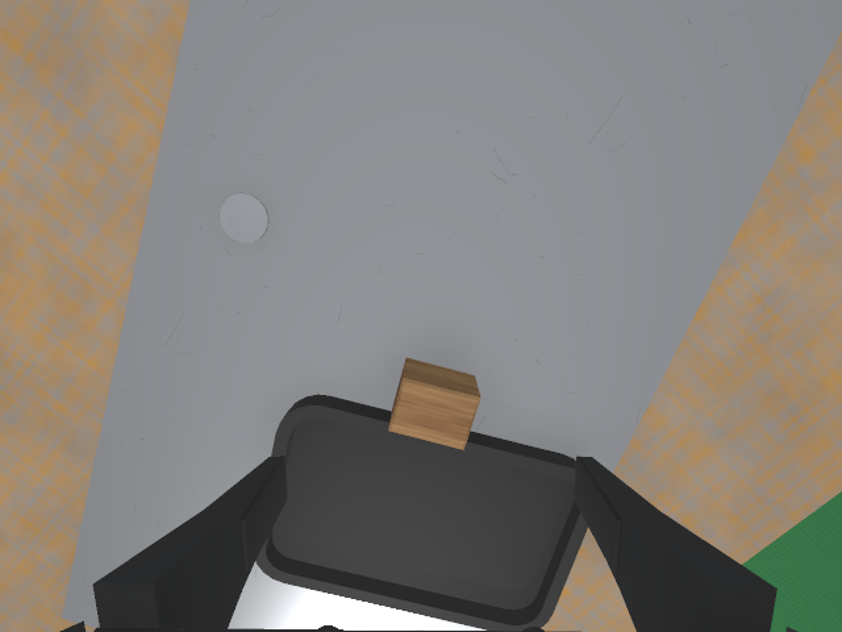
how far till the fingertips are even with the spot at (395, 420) about 7.0 cm
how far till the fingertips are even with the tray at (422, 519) about 10.2 cm
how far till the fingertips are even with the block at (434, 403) about 6.9 cm
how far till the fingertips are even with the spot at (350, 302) about 10.0 cm
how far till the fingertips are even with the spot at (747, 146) about 9.6 cm
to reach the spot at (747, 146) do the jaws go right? yes
